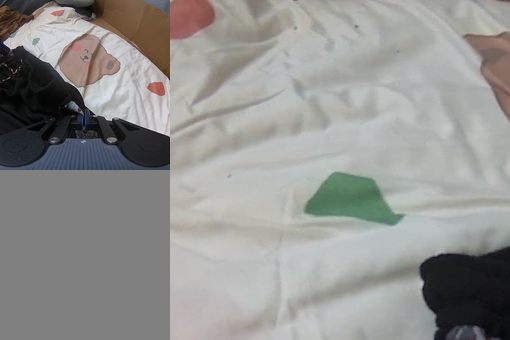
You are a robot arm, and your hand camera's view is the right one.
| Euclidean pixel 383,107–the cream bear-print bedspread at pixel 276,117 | 0.077 m |
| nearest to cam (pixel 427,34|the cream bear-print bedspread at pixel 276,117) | the cream bear-print bedspread at pixel 276,117 |
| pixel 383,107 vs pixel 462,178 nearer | pixel 462,178 |
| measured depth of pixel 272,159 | 0.270 m |
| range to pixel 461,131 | 0.284 m |
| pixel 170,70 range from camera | 0.301 m |
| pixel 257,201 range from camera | 0.249 m |
